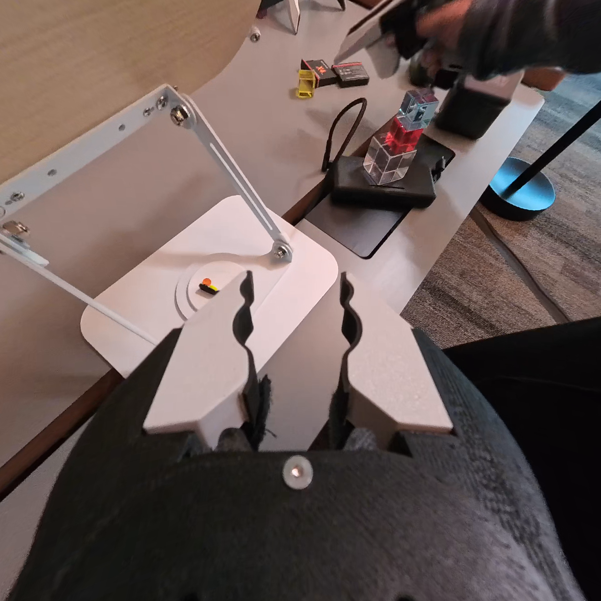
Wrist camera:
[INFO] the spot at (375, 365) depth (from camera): 0.079 m.
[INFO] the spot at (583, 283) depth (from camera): 1.190 m.
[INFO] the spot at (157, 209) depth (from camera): 0.295 m.
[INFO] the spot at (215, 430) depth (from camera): 0.064 m.
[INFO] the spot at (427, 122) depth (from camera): 0.258 m.
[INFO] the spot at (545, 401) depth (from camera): 0.192 m.
